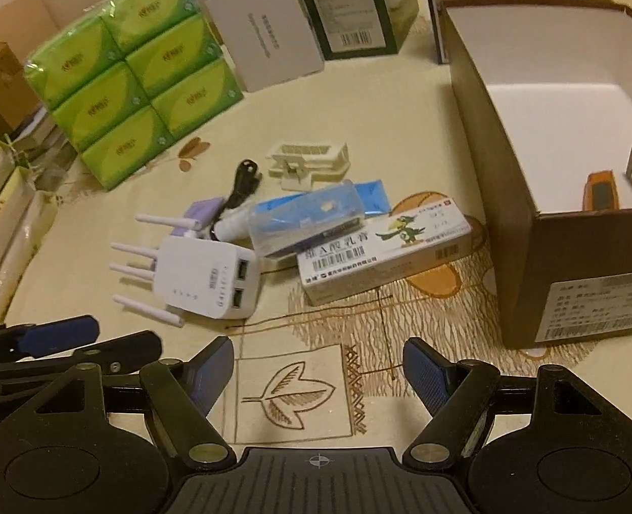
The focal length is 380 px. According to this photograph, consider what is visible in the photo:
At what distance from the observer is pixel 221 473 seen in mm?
53

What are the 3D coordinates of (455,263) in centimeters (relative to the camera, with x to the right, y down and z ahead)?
(10.2, 0.5, 26.6)

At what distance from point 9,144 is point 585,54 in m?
0.88

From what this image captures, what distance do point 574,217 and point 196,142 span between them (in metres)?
0.51

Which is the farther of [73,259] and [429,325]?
[73,259]

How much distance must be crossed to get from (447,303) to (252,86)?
48.9 cm

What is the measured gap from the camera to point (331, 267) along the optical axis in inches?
10.42

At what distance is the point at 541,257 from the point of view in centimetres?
14.0

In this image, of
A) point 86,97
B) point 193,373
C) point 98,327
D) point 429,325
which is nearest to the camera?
point 193,373

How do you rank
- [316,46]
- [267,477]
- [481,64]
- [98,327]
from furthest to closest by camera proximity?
[316,46]
[481,64]
[98,327]
[267,477]

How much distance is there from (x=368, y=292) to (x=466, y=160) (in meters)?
0.17

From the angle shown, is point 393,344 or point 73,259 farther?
point 73,259

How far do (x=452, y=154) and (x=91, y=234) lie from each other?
47.0 centimetres

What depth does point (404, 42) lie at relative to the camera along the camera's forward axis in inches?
21.53

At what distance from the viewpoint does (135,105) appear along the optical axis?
1.571 feet

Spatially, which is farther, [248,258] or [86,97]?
[86,97]

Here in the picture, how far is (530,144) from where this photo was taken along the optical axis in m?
0.32

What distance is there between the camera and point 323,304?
0.28 metres

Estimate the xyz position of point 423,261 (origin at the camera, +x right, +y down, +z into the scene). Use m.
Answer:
(0.076, 0.003, 0.261)

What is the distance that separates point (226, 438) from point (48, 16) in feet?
5.27

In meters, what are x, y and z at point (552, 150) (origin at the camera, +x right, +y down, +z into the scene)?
(0.228, -0.103, 0.303)

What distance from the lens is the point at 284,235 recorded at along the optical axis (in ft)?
0.93

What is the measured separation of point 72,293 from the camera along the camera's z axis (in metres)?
0.39
